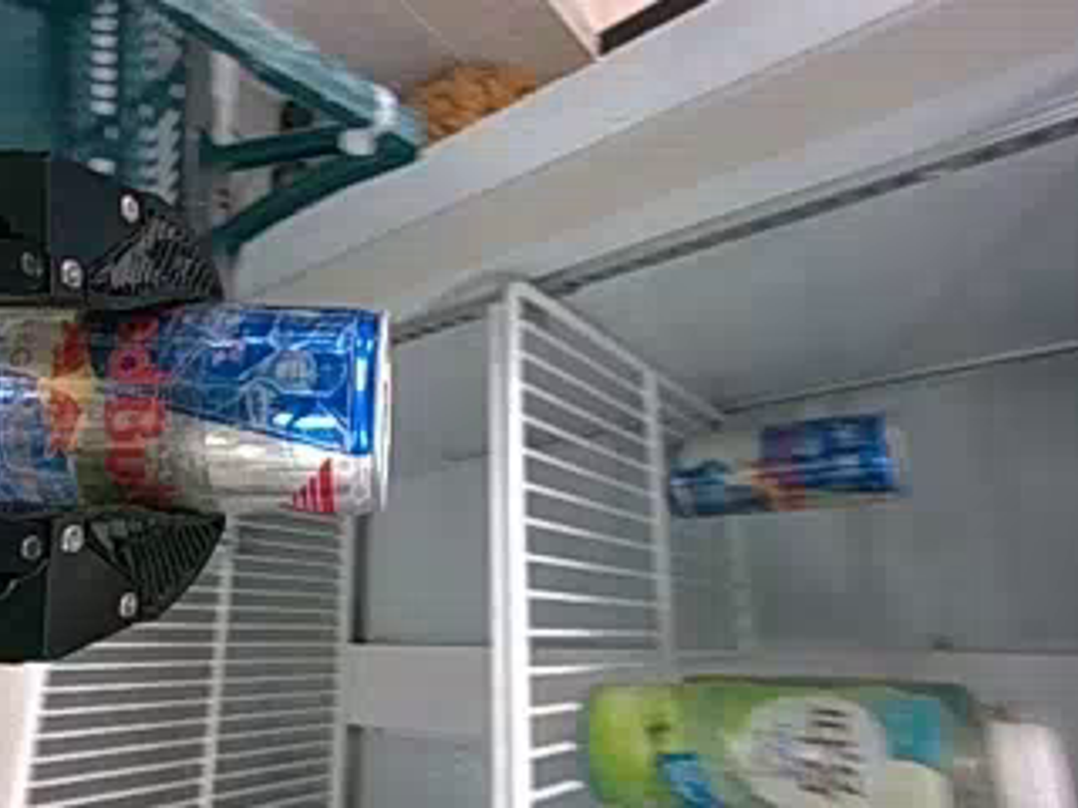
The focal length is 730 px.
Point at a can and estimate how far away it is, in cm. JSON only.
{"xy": [827, 462], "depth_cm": 41.4}
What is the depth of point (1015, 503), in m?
0.49
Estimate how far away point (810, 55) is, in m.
0.24
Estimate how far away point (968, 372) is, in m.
0.51
